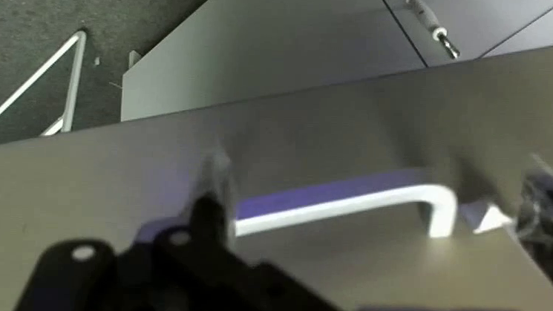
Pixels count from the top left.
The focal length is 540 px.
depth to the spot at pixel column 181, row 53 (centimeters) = 106.3
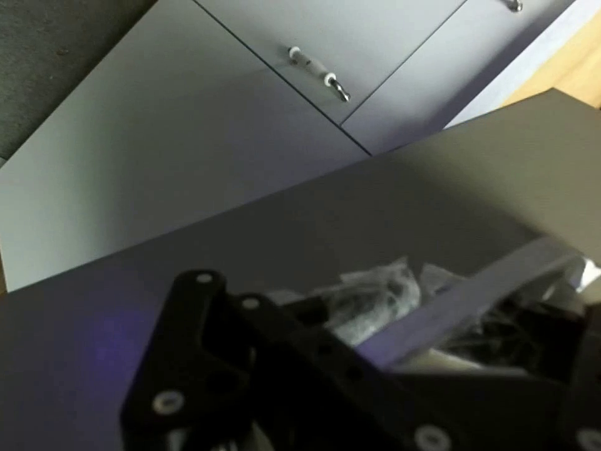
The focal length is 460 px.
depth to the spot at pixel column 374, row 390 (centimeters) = 7.9
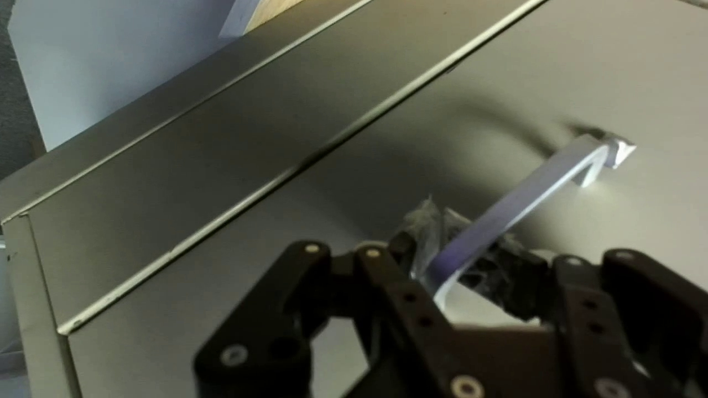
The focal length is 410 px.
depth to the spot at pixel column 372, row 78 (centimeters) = 24.1
